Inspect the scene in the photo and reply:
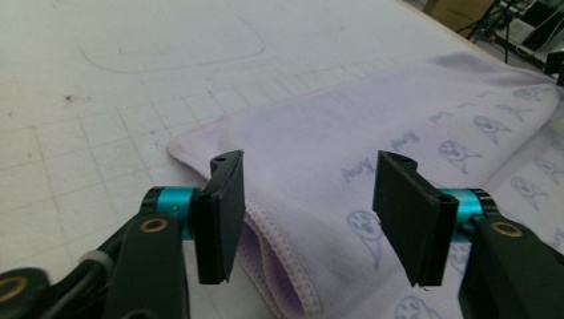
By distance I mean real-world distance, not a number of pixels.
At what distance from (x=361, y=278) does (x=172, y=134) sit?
0.125m

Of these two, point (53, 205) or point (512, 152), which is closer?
point (53, 205)

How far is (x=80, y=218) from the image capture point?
12.3 cm

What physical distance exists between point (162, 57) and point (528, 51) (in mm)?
3449

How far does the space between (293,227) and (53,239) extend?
0.096 metres

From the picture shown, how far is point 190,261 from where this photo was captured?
0.341 ft

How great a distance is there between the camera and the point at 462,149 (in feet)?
0.687

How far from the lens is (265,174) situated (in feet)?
0.513

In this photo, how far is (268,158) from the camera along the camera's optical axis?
0.168 m

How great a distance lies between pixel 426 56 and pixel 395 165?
0.320 metres

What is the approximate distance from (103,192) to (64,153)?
3.1 cm

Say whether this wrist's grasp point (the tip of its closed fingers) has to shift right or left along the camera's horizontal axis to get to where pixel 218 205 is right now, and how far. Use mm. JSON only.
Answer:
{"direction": "left", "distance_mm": 25}

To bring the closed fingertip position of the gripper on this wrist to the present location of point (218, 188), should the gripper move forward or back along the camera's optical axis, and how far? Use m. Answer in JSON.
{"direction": "back", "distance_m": 0.040}

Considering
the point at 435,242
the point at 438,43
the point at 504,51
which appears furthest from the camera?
the point at 504,51

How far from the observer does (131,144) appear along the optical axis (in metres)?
0.155

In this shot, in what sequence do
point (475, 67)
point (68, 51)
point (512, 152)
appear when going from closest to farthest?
point (68, 51)
point (512, 152)
point (475, 67)

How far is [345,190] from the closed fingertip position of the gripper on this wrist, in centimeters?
5.0

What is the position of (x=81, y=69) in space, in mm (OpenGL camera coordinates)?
(-128, 57, -182)

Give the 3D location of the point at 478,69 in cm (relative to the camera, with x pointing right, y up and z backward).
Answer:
(22.5, 10.3, -32.9)

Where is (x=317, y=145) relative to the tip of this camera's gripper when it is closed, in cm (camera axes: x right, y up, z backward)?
(1.3, 1.6, -7.2)

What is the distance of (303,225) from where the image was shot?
0.112 meters

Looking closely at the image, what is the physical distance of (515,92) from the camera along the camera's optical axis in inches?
11.51

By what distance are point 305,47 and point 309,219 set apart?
0.700ft

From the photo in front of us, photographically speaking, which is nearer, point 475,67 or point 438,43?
point 475,67

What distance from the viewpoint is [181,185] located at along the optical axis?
0.473 ft

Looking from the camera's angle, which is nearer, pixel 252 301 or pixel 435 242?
pixel 435 242

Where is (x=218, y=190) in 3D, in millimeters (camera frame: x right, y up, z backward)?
(-16, -8, -73)
